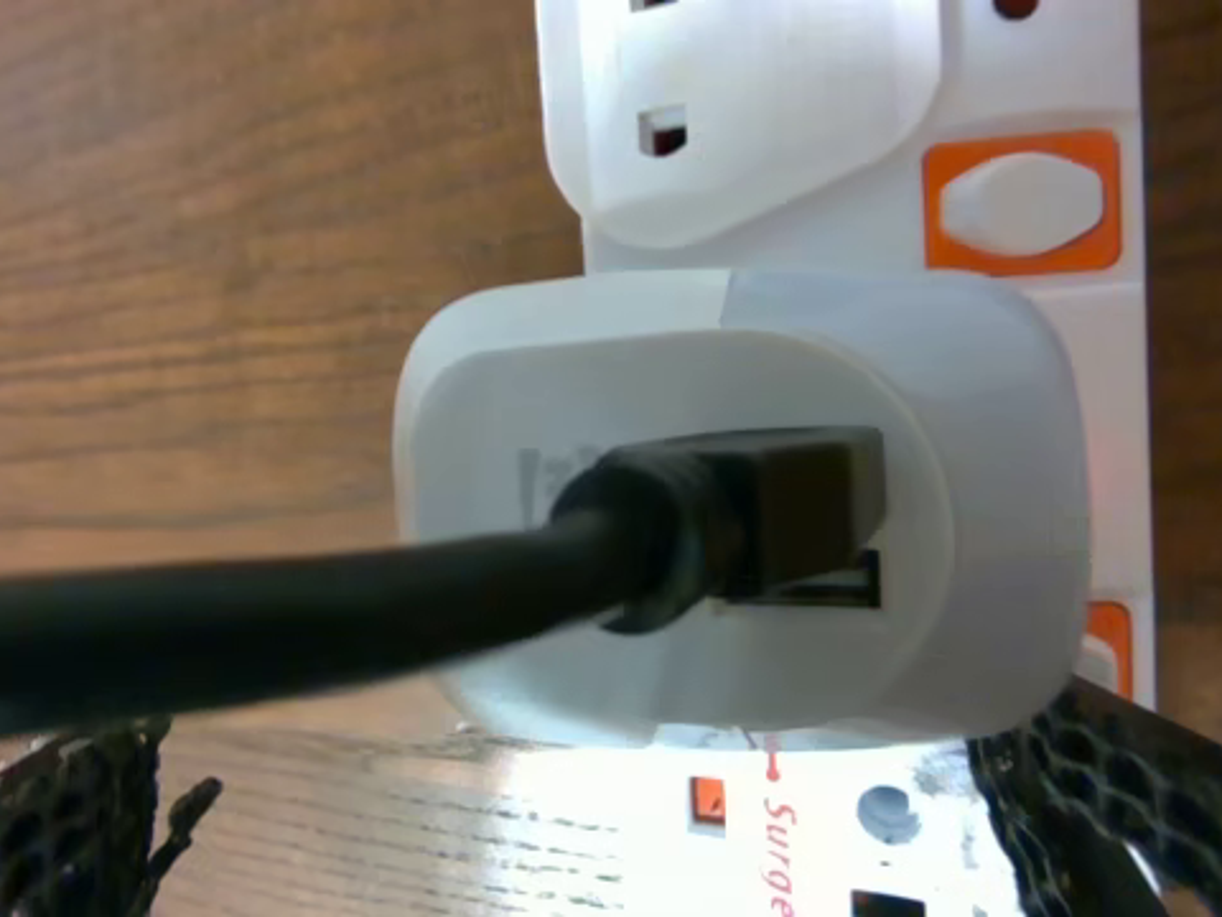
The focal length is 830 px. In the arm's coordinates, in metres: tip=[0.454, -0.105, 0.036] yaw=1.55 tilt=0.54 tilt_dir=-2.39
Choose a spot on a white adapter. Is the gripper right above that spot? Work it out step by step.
White adapter: at (568, 368)
Going straight down, the gripper lands at: (652, 644)
Error right in the image ~ 0.007 m, after correcting for the viewing angle (in raw pixels, the point is left of the landing spot)
Error up in the image ~ 0.044 m
Image right, in the arm's axes = (cos(yaw), sin(yaw)) = (cos(1.55), sin(1.55)) = (0.021, 1.000)
Image up, in the arm's axes = (-sin(yaw), cos(yaw)) = (-1.000, 0.021)
Move = error right * image right + error up * image up = 0.007 * (0.021, 1.000) + 0.044 * (-1.000, 0.021) = (-0.044, 0.008) m
Target = tip + move = (0.454, -0.105) + (-0.044, 0.008) = (0.410, -0.097) m
Length of the move = sqrt((-0.044)**2 + 0.008**2) = 0.045 m
Lined up (within 0.02 m)? 0.045 >= 0.02, so no
